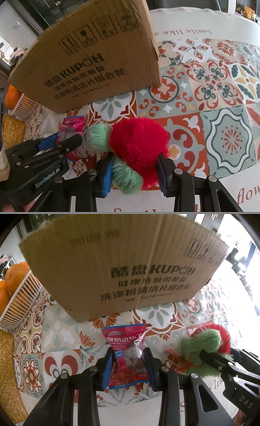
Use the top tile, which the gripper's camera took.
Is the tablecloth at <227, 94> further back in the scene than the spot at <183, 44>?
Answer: no
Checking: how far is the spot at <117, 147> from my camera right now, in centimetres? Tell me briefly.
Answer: Looking through the camera, the spot at <117, 147> is about 9.6 cm away.
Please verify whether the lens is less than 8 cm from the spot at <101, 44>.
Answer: no
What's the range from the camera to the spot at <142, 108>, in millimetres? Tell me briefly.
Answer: From the lens, the spot at <142, 108> is about 179 mm away.
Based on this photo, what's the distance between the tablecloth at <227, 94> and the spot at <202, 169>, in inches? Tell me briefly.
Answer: As the crow flies, the tablecloth at <227, 94> to the spot at <202, 169> is 5.0 in.
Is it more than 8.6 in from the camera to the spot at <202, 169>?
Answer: no
